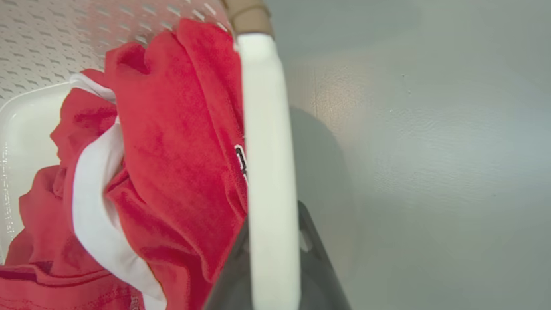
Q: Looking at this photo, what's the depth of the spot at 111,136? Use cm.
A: ~15.8 centimeters
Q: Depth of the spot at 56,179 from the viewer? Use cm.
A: ~17.9 centimeters
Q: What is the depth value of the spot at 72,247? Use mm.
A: ~169 millimeters
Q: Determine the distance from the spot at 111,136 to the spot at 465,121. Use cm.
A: ~20.1 centimeters
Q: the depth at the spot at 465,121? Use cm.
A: ~20.3 centimeters
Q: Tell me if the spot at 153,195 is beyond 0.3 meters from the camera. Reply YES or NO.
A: NO
